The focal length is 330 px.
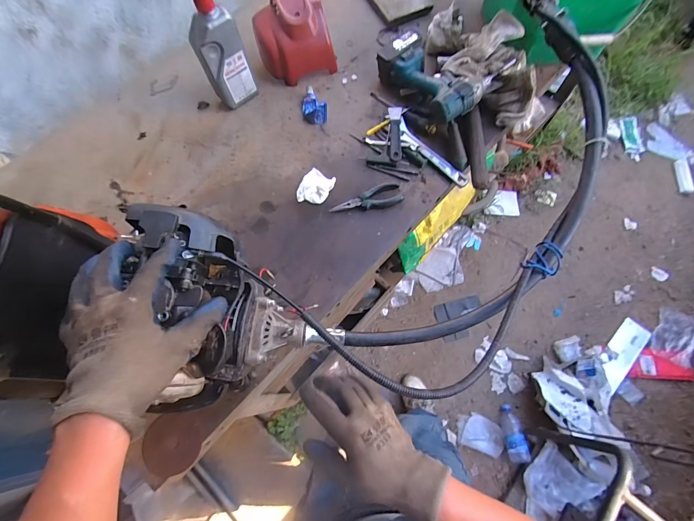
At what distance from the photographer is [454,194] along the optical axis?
1161 millimetres

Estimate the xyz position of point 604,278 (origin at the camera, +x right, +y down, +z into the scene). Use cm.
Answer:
(117.1, 8.0, 148.8)

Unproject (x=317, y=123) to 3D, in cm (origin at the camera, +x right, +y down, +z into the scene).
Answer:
(-7.0, -33.0, 78.7)

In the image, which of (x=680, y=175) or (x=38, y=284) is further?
(x=680, y=175)

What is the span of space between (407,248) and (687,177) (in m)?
1.855

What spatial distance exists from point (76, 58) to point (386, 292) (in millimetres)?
1247

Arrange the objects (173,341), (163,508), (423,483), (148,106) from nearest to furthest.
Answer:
(173,341), (423,483), (148,106), (163,508)

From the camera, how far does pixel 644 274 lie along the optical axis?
1.511 metres

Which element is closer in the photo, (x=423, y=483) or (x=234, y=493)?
(x=423, y=483)

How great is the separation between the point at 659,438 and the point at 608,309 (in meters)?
0.498

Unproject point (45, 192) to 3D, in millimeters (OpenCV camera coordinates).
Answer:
(-688, -155, 746)

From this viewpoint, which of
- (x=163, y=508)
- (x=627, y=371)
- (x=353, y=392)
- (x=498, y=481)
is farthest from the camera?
(x=627, y=371)

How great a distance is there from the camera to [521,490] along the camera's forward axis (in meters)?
1.180

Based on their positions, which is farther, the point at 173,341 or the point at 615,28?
the point at 615,28

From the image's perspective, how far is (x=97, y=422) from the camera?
252 millimetres

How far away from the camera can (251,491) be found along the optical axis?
1126 mm

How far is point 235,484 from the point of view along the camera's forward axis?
3.667 ft

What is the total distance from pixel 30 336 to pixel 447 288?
1.371 metres

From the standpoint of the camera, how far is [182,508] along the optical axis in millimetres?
1055

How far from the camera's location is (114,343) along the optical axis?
0.268m

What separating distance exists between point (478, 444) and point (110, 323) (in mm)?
1360

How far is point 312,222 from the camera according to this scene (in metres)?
0.699

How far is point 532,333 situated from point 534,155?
33.59 inches
